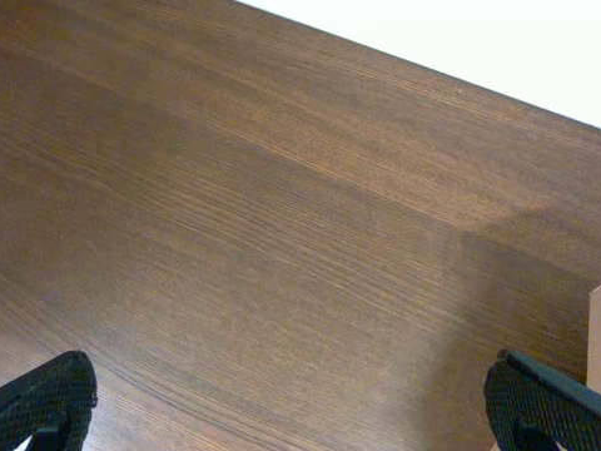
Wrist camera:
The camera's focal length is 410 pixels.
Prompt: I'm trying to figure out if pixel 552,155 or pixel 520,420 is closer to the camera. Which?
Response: Pixel 520,420

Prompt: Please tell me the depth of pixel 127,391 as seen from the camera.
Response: 15.5 inches

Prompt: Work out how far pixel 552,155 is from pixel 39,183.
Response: 21.2 inches

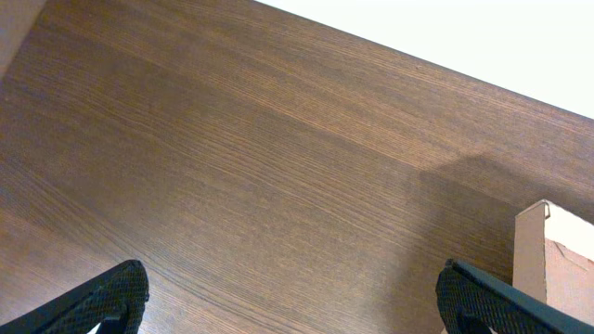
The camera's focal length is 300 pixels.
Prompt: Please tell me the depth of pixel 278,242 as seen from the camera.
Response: 15.6 inches

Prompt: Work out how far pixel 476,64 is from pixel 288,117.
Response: 10.3 inches

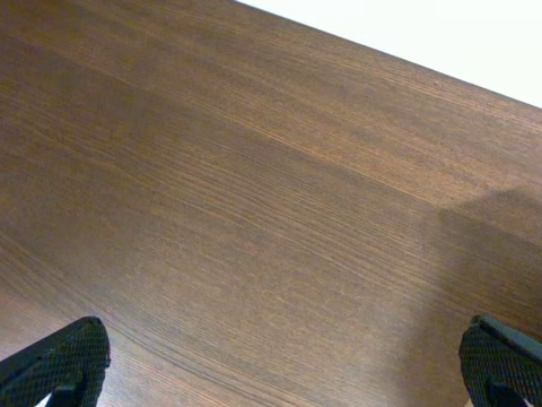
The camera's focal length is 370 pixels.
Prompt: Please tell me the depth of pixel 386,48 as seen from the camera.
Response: 16.7 inches

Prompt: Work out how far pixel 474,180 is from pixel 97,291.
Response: 17.3 inches

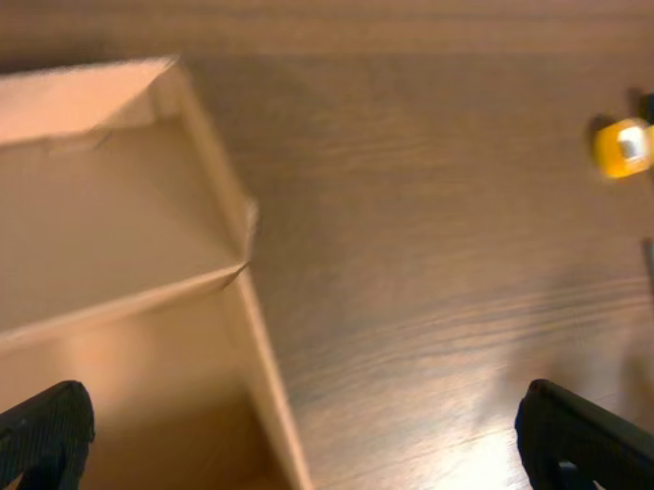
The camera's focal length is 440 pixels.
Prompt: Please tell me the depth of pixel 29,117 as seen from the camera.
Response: 10.1 inches

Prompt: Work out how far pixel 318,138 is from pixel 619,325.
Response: 13.3 inches

